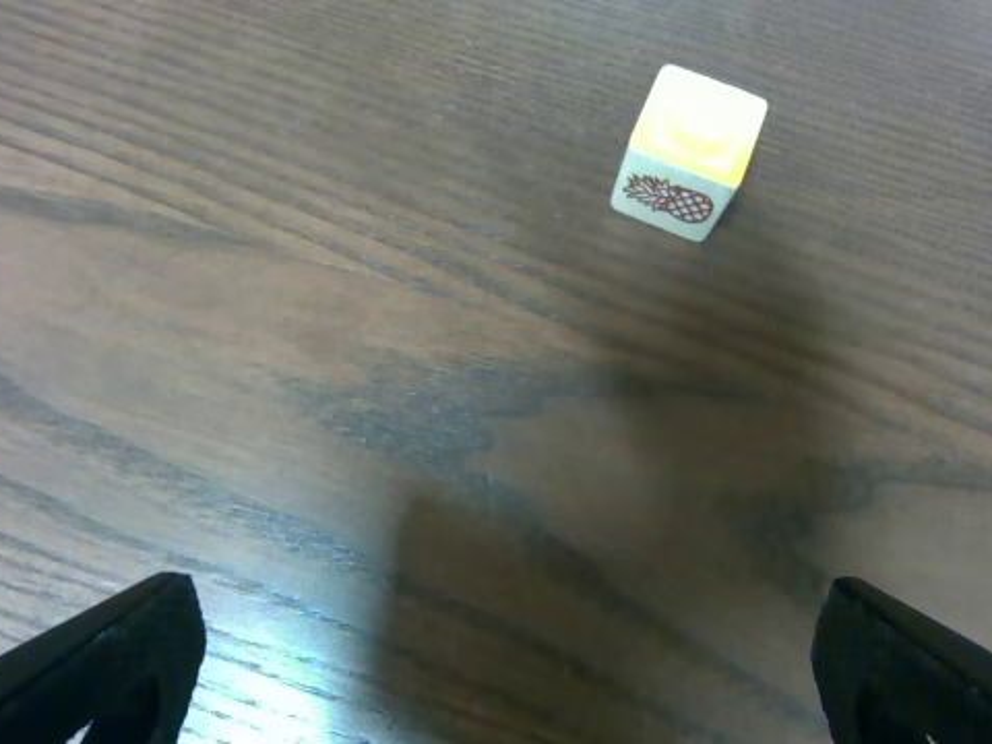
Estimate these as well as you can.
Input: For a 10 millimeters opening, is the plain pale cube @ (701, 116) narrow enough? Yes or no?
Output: No
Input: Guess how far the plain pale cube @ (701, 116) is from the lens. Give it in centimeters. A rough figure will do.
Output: 17 centimeters
